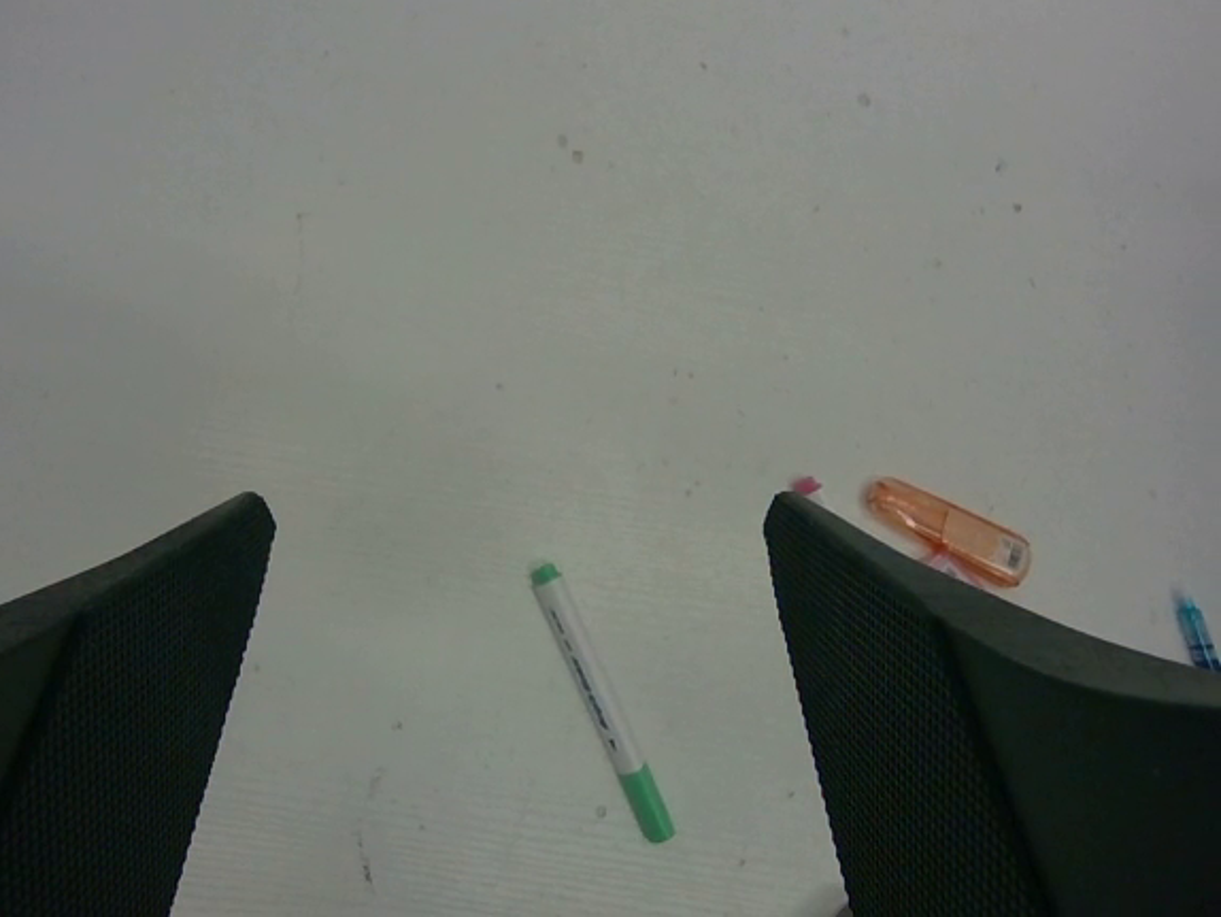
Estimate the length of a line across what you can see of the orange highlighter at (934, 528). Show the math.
True span: about 8.7 cm
Opposite edges: (865, 497), (1029, 572)
Span in the image = sqrt((1029 - 865)^2 + (572 - 497)^2) = 180 px
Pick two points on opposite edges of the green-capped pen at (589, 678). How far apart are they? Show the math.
True span: about 12.5 cm
Opposite edges: (538, 564), (664, 841)
Span in the image = sqrt((664 - 538)^2 + (841 - 564)^2) = 304 px
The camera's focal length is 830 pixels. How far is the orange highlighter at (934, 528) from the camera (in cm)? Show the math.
Depth = focal length * true span / span in the image = 830 * 8.7 / 180 = 40.1 cm
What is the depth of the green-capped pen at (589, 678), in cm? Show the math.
Depth = focal length * true span / span in the image = 830 * 12.5 / 304 = 34.1 cm
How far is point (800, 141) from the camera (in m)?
0.46
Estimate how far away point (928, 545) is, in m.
0.40
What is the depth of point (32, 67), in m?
0.38
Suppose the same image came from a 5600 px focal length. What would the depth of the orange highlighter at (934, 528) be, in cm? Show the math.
Depth = focal length * true span / span in the image = 5600 * 8.7 / 180 = 270.7 cm
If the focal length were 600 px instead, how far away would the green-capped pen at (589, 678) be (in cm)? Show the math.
Depth = focal length * true span / span in the image = 600 * 12.5 / 304 = 24.7 cm
